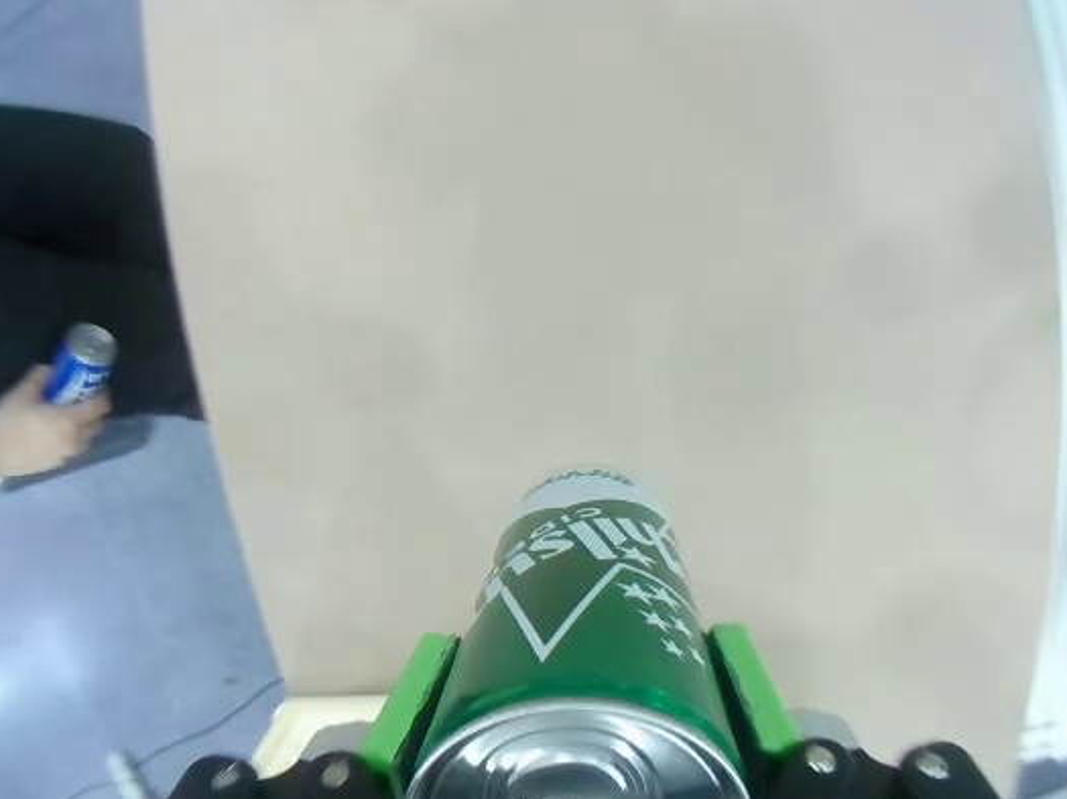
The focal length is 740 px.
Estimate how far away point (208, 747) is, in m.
1.647
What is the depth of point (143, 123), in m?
1.211
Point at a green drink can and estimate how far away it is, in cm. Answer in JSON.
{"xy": [578, 797], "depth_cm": 9.9}
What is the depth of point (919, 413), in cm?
44.0
